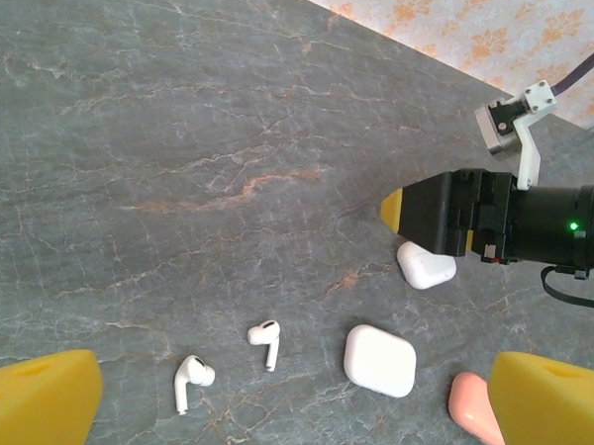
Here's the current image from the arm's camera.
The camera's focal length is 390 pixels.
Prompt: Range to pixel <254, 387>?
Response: 25.6 cm

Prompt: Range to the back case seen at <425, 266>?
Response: 34.6 cm

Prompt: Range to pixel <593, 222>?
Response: 25.6 cm

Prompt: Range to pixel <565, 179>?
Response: 58.4 cm

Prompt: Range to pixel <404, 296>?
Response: 34.7 cm

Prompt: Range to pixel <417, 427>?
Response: 30.0 cm

